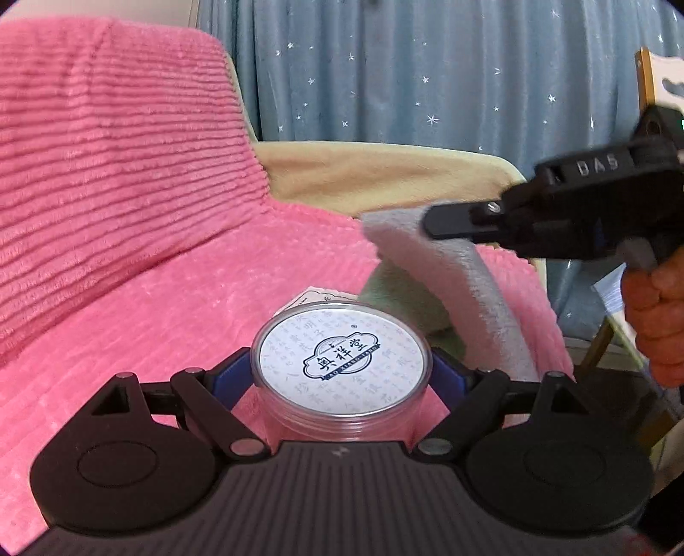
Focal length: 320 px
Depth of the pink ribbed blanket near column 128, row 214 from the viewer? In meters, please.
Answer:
0.341 m.
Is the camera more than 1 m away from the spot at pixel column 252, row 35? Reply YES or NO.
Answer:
NO.
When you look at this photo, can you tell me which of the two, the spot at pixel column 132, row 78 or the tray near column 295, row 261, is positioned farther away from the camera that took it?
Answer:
No tray in this image.
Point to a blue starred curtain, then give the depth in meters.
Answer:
column 428, row 69, 0.578 m
